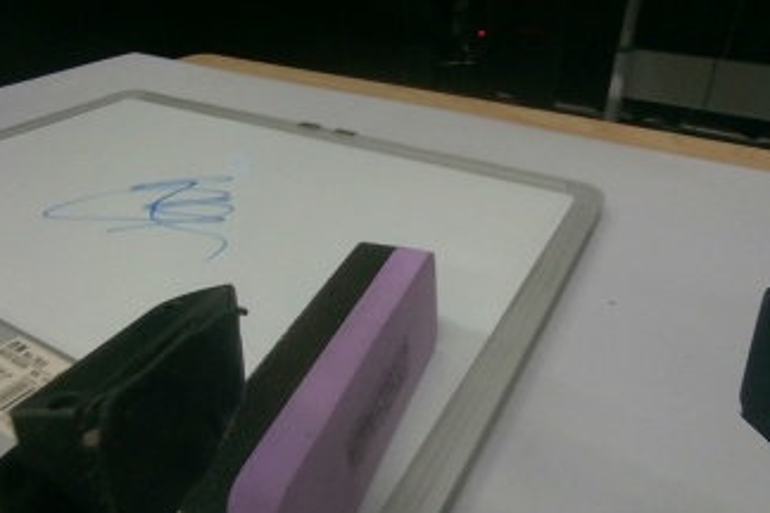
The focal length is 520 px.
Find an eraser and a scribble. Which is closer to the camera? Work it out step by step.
Eraser: at (269, 511), depth ≈ 10.3 cm
Scribble: at (186, 205), depth ≈ 31.6 cm
Compare the depths: 10.3 < 31.6
Closer to the camera: eraser
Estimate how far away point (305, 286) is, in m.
0.256
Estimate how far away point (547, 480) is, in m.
0.181
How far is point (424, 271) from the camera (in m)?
0.187
